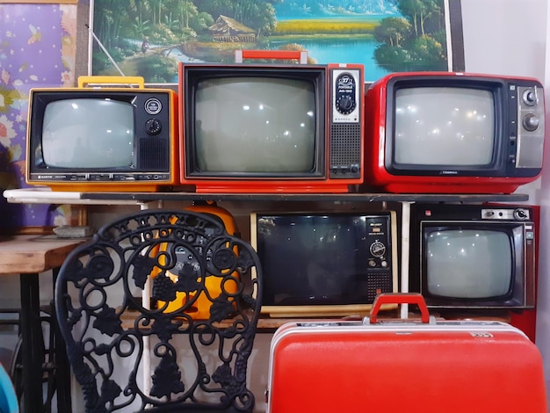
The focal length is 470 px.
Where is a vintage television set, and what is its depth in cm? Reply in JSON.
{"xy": [271, 126], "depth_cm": 125.5}
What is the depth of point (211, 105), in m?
1.245
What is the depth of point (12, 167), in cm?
150.4
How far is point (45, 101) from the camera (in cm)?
124.6
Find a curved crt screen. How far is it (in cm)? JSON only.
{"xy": [256, 126], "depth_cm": 125.3}
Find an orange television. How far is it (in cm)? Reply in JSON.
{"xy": [103, 136], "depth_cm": 125.9}
